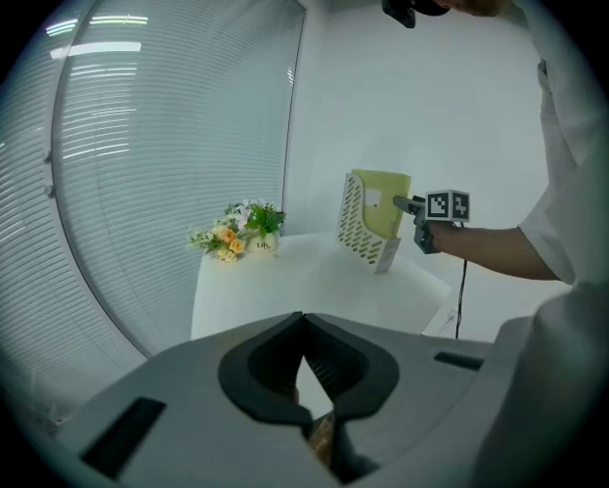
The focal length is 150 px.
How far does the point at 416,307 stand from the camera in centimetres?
34.4

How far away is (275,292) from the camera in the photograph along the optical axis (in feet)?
1.19

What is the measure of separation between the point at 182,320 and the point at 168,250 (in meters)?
0.47

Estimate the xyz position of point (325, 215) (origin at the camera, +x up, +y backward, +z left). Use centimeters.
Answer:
(21.6, -110.4, -15.6)

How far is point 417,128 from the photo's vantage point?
605 mm

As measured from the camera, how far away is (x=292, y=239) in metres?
0.66

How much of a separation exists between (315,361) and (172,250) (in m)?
0.77

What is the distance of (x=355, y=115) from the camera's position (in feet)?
2.52

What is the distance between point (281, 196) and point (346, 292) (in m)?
0.76

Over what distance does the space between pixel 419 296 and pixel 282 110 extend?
3.690 feet

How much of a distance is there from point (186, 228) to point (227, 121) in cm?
53.0

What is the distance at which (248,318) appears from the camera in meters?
0.28

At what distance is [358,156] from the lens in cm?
85.4

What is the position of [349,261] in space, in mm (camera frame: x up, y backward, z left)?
(-66, -540, -169)

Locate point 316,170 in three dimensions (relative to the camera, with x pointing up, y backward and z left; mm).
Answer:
(553, -1040, -88)

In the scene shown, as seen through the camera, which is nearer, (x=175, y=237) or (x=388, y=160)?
(x=175, y=237)

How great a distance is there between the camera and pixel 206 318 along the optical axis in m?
0.26

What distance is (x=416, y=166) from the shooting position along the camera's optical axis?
2.242 feet

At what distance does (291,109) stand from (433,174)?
0.93 meters

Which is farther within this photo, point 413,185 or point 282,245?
point 413,185

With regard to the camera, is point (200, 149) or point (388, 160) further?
point (388, 160)

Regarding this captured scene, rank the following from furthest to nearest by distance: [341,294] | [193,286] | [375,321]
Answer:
[193,286] > [341,294] > [375,321]

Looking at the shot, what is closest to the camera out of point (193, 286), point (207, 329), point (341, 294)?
point (207, 329)
